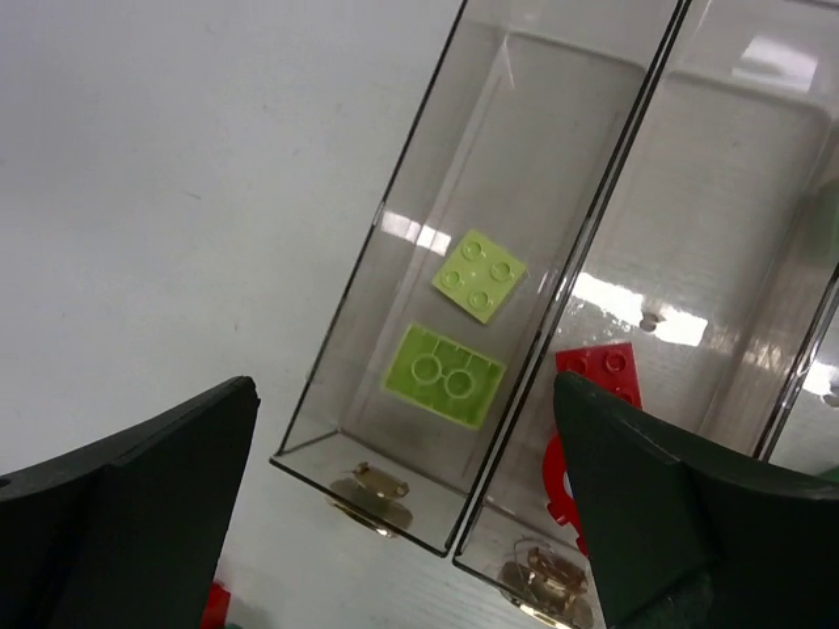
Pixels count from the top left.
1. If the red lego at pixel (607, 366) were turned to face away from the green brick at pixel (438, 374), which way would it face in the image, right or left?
right
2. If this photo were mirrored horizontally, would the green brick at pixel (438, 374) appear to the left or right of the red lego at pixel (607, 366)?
right
